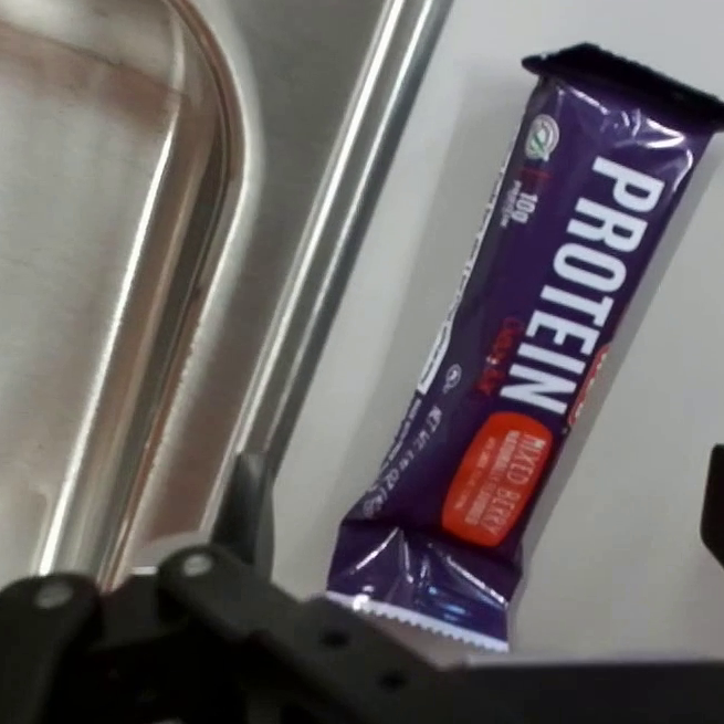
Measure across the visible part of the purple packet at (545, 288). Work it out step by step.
True span: about 13.8 cm
Endpoints: (398, 619), (643, 68)
Apparent span = sqrt((643 - 398)^2 + (619 - 68)^2) = 603 px
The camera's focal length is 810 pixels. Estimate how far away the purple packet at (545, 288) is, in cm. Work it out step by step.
Depth = focal length * true span / apparent span = 810 * 13.8 / 603 = 18.5 cm
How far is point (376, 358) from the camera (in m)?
0.21
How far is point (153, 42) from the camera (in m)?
0.28
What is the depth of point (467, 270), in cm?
19.2
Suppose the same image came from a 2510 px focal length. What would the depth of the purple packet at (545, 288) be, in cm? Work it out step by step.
Depth = focal length * true span / apparent span = 2510 * 13.8 / 603 = 57.4 cm
